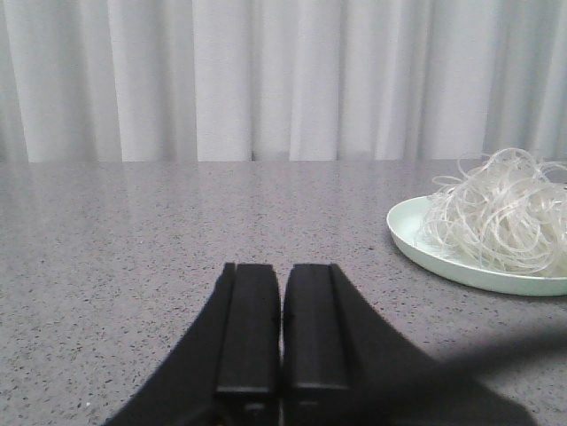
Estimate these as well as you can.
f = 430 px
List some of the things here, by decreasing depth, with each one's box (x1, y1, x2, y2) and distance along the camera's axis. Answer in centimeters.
1. white curtain: [0, 0, 567, 162]; 70.6 cm
2. light green plate: [386, 196, 567, 296]; 42.8 cm
3. translucent white noodle pile: [419, 148, 567, 277]; 32.3 cm

